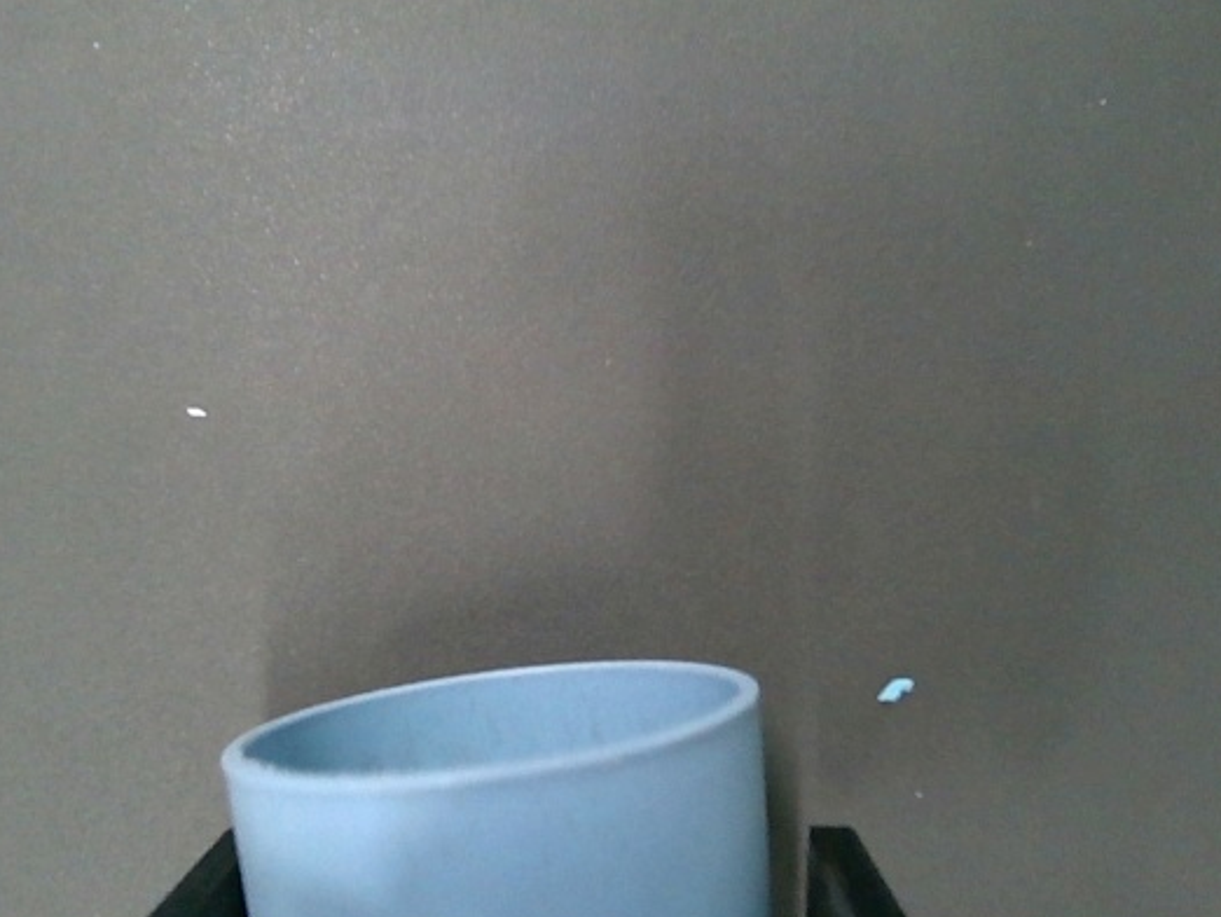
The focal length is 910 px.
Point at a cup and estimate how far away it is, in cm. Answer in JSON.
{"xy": [508, 873], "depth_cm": 11.0}
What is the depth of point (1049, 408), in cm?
18.3
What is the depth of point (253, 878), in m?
0.122
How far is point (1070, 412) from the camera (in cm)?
18.3
